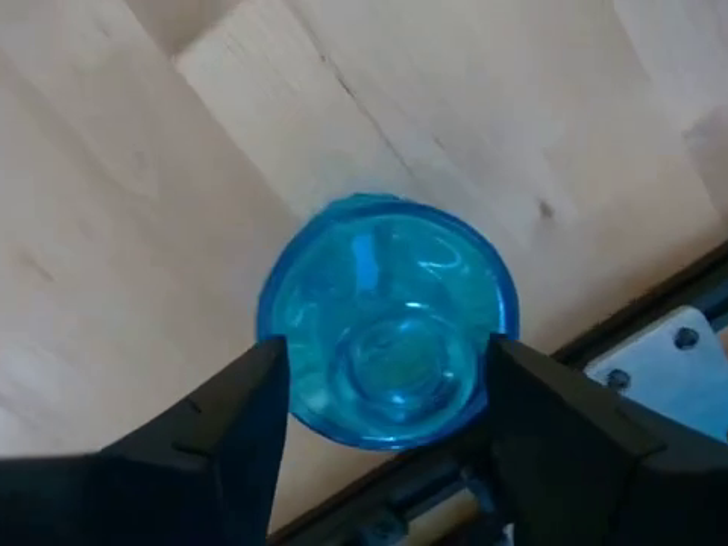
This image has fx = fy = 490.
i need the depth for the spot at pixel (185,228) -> roughly 194 mm
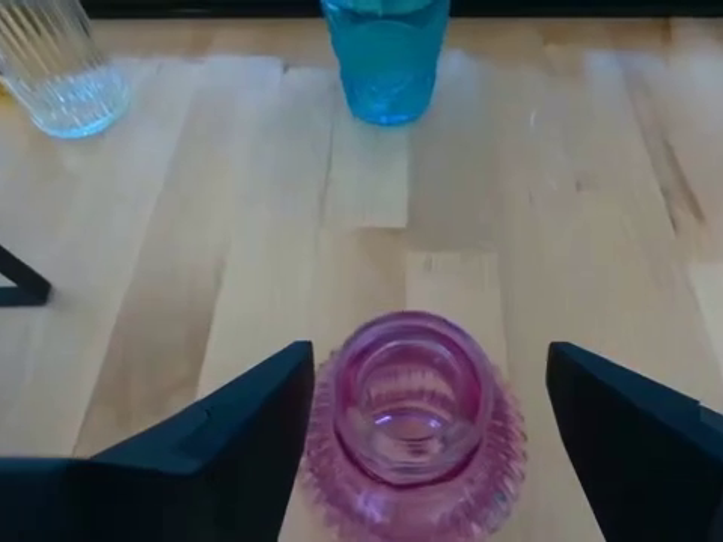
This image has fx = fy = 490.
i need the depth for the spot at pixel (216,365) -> roughly 221 mm
